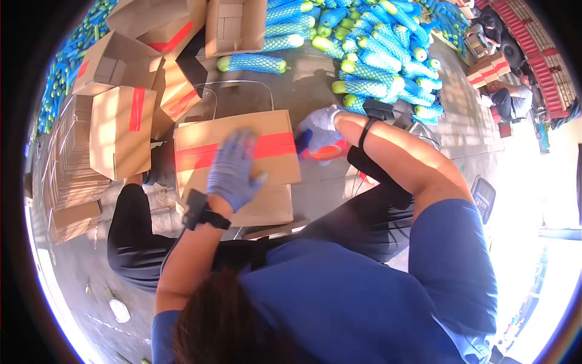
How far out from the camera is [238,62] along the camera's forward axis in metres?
0.623

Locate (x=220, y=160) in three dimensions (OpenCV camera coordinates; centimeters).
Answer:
(-17.9, -5.2, 35.0)

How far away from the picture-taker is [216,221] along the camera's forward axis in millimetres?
306

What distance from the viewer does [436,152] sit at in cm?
26.6

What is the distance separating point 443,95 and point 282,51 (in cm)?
112.3

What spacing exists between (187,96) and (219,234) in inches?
22.12

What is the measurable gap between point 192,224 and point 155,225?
56.7cm

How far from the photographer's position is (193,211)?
273mm

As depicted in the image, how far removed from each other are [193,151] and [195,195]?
13.5cm

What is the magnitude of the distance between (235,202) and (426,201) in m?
0.341

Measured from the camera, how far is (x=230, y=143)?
36.3 cm

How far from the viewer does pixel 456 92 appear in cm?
99.2

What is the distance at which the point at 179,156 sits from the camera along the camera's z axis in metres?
0.348

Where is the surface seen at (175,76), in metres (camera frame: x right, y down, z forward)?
(-0.481, -0.396, 0.459)

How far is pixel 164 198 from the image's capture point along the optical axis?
60.1cm

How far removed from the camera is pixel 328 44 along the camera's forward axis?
706 mm

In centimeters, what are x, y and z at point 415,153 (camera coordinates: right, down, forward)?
(18.6, -5.5, 27.8)
